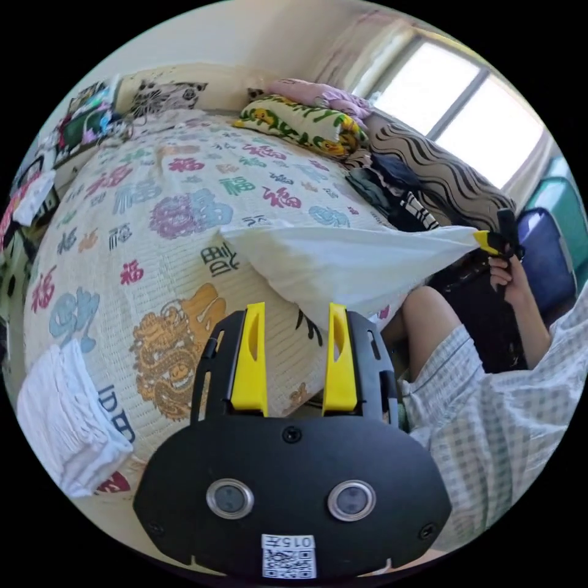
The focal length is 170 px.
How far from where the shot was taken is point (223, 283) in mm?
282

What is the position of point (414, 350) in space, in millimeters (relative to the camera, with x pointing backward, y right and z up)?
(-416, 343, -144)

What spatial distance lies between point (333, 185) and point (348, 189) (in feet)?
0.36

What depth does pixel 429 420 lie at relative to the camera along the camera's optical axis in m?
0.23

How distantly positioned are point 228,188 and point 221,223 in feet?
0.52

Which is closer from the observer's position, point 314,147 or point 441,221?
point 441,221

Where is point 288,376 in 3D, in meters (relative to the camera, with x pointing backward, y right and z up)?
(-0.254, -0.011, -0.118)

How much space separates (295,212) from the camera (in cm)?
44.5

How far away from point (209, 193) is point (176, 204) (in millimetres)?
95

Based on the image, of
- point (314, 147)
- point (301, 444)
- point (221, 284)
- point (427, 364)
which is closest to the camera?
point (301, 444)

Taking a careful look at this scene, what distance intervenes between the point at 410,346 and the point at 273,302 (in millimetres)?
437

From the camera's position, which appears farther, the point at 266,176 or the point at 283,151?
the point at 283,151

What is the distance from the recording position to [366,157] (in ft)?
2.30

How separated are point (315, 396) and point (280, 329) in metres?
0.13

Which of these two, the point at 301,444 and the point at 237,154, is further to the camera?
the point at 237,154

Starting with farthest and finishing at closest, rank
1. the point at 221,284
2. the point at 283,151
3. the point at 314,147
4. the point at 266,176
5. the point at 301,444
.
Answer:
the point at 314,147 → the point at 283,151 → the point at 266,176 → the point at 221,284 → the point at 301,444

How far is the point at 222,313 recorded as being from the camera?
260mm

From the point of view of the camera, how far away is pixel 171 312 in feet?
0.75

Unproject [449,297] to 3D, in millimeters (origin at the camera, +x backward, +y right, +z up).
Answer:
(-595, 701, 15)

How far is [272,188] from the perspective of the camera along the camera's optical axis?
0.47 metres

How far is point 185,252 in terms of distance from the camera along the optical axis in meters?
0.28

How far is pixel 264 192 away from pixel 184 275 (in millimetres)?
344

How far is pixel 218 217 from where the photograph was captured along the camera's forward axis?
0.34 meters
